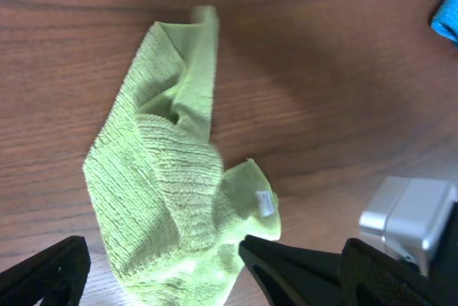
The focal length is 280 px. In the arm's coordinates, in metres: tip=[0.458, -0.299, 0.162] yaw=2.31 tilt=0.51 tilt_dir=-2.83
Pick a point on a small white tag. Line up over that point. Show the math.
Small white tag: at (266, 208)
Going straight down, the gripper lands at: (175, 198)
Error right in the picture: about 0.085 m
Error up in the picture: about -0.015 m
Picture right, in the arm's axes = (cos(yaw), sin(yaw)) = (cos(2.31), sin(2.31)) = (-0.674, 0.739)
Picture up, in the arm's axes = (-sin(yaw), cos(yaw)) = (-0.739, -0.674)
Move = error right * picture right + error up * picture up = 0.085 * (-0.674, 0.739) + (-0.015) * (-0.739, -0.674) = (-0.046, 0.073) m
Goal = tip + move = (0.458, -0.299) + (-0.046, 0.073) = (0.412, -0.226) m
Distance to move = sqrt((-0.046)^2 + 0.073^2) = 0.086 m
Lined up before the move (within 0.02 m)? 0.086 >= 0.02, so no
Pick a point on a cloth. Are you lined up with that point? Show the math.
Cloth: at (176, 207)
Going straight down, the gripper lands at: (175, 198)
Error right in the picture: about 0.000 m
Error up in the picture: about -0.007 m
Picture right, in the arm's axes = (cos(yaw), sin(yaw)) = (cos(2.31), sin(2.31)) = (-0.674, 0.739)
Picture up, in the arm's axes = (-sin(yaw), cos(yaw)) = (-0.739, -0.674)
Move = error right * picture right + error up * picture up = 0.000 * (-0.674, 0.739) + (-0.007) * (-0.739, -0.674) = (0.005, 0.005) m
Goal = tip + move = (0.458, -0.299) + (0.005, 0.005) = (0.463, -0.294) m
Distance to move = sqrt(0.005^2 + 0.005^2) = 0.007 m
Lined up (within 0.02 m)? 0.007 < 0.02, so yes
